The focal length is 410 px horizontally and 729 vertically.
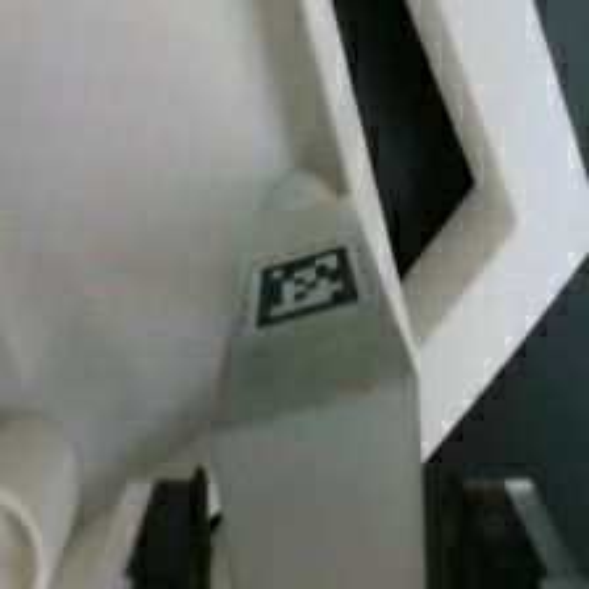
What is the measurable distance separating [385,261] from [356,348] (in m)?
0.053

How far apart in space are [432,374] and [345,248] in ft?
0.140

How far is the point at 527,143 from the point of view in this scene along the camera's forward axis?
11.6 centimetres

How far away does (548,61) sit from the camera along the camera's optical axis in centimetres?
11.2

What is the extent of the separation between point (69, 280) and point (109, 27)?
2.03 inches

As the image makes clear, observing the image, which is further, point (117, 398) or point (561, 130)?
point (117, 398)

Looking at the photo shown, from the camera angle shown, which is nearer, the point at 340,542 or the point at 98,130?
the point at 340,542

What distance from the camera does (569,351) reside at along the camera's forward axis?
0.162m

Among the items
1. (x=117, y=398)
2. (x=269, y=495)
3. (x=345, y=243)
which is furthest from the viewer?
(x=117, y=398)

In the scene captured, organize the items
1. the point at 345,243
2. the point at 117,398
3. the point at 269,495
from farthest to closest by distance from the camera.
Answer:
1. the point at 117,398
2. the point at 345,243
3. the point at 269,495

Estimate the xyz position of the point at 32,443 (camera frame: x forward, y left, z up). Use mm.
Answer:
(147, 94, -31)

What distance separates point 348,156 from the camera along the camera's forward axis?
12.9 centimetres

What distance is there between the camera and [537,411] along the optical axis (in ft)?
0.548

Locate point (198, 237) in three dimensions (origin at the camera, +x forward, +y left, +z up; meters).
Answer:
(0.146, 0.035, 0.010)

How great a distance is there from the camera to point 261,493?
0.071 metres

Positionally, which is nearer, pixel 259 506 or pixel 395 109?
pixel 259 506

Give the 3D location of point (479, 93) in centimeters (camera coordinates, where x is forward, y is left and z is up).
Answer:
(11.3, -4.9, 3.0)

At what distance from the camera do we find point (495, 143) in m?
0.116

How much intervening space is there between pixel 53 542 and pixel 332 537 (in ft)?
0.370

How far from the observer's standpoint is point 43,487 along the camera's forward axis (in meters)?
0.141

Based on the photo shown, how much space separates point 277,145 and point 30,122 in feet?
0.266

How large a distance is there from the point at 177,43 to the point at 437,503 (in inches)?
5.54

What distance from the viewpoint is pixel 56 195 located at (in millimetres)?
141
